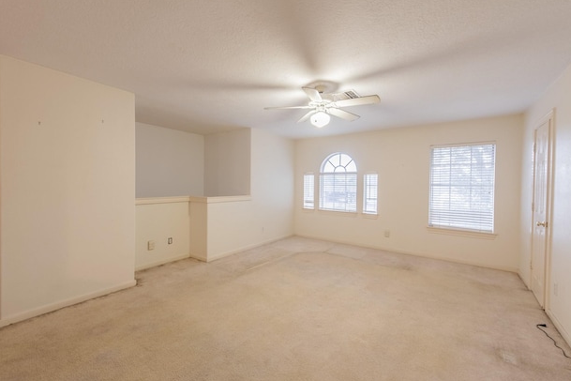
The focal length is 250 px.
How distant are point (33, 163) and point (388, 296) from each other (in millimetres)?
3989

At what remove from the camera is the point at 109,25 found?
1.77m

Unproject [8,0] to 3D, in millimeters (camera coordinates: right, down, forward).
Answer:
(-1685, -1158, 1526)

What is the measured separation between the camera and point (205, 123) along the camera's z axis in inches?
185

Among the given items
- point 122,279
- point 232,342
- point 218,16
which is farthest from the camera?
point 122,279

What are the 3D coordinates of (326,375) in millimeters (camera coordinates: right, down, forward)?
(284, 1274, 1775)

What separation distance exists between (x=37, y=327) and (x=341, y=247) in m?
4.50

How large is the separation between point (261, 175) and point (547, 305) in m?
4.42

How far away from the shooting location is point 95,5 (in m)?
1.56

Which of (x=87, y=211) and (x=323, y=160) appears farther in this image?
(x=323, y=160)

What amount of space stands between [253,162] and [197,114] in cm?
144

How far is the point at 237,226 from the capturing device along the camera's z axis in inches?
191

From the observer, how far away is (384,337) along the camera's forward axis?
7.31ft

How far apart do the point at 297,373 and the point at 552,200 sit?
2.93m

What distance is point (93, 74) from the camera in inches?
103

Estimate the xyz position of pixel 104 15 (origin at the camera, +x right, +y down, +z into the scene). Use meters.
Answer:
(-1.19, -1.15, 1.66)

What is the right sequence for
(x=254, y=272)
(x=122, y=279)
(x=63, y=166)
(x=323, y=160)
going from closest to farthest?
(x=63, y=166), (x=122, y=279), (x=254, y=272), (x=323, y=160)

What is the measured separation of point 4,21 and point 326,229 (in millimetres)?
5449

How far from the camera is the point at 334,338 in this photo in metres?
2.20

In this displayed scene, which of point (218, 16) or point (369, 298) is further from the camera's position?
point (369, 298)

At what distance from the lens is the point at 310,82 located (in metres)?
2.68

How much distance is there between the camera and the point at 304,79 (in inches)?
103

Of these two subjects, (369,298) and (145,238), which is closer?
(369,298)
